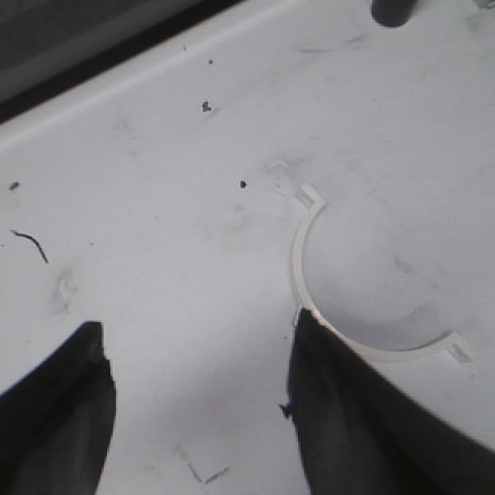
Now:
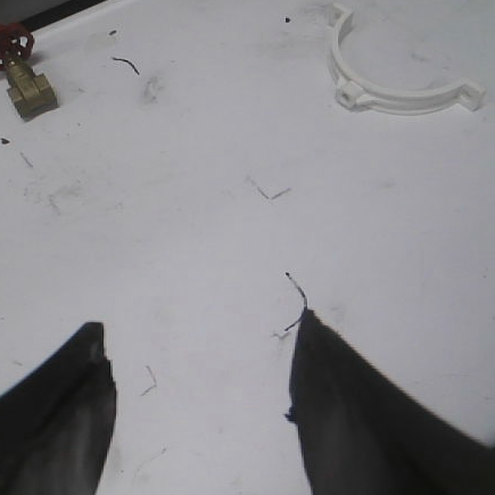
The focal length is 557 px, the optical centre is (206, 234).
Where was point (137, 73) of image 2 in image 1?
[45, 260]
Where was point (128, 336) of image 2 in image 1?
out of view
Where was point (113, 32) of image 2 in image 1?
[14, 185]
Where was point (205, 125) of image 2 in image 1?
[129, 357]
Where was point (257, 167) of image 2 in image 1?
[191, 433]
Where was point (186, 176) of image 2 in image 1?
hidden
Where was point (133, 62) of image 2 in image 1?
[40, 240]
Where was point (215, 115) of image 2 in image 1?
[143, 341]
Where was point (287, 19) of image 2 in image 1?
[242, 184]
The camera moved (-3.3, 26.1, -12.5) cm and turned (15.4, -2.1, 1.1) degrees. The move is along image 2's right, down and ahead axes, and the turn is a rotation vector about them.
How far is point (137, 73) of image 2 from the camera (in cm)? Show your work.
Match in image 1: (45, 260)
Lens distortion: small
With the camera's turn undone = (45, 260) rotated by (-15.4, 2.1, -1.1) degrees = (61, 418)
Shift in y = 418 - 73 = 345 px
Pixels from centre = 418 - 234 = 184 px
Depth = (focal length * move down - pixels from centre * move ahead) / shift = (557 * 26.1 - 184 * (-12.5)) / 345 = (14537.7 - (-2300)) / 345 = 16837.7 / 345 = 48.8 cm
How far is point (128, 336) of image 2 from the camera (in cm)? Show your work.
Match in image 1: out of view, so can't triangulate
Depth: about 36.3 cm
